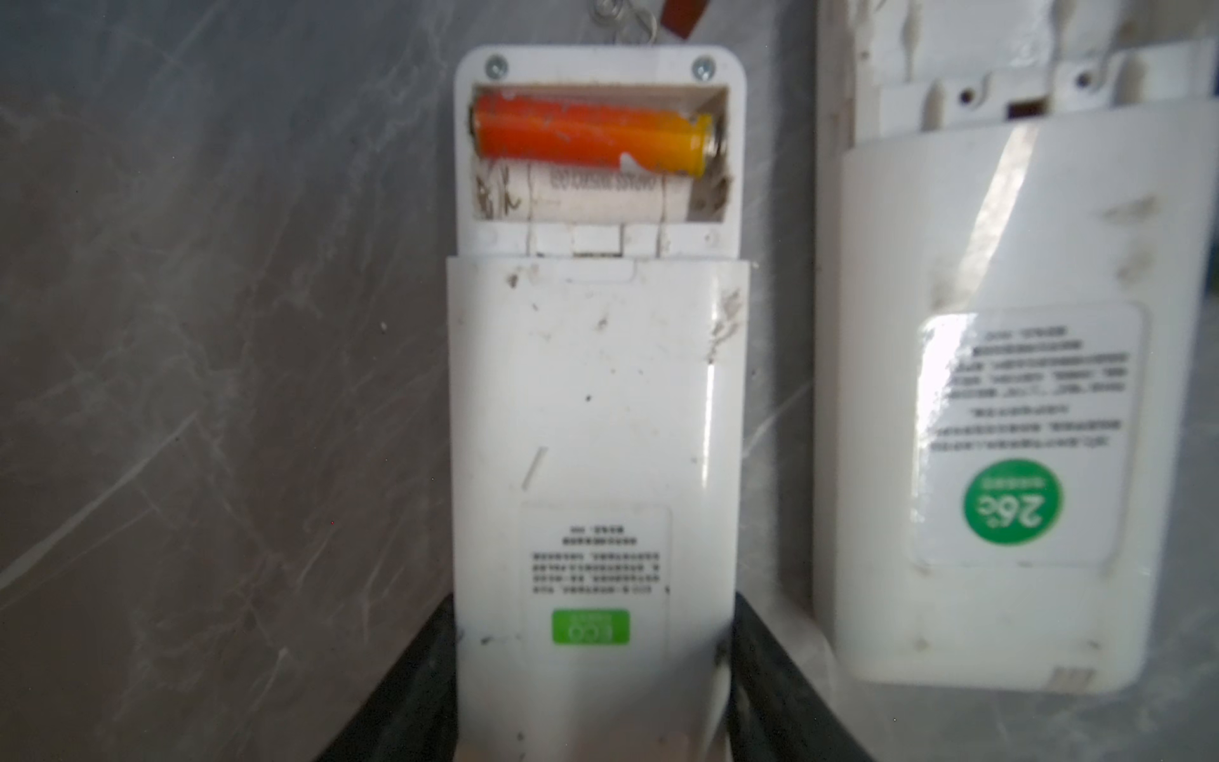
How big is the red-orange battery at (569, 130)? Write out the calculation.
Physical span: about 4.5 cm
Edge pixels: (470, 122), (719, 144)
Apparent span = sqrt((719 - 470)^2 + (144 - 122)^2) = 250 px
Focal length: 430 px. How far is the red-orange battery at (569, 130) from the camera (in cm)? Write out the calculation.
Distance from the camera = focal length * physical span / apparent span = 430 * 4.5 / 250 = 7.7 cm
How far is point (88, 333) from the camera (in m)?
0.121
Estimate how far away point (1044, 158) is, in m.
0.064
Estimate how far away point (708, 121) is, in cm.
7.6
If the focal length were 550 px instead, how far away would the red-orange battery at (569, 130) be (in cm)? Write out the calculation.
Distance from the camera = focal length * physical span / apparent span = 550 * 4.5 / 250 = 9.9 cm
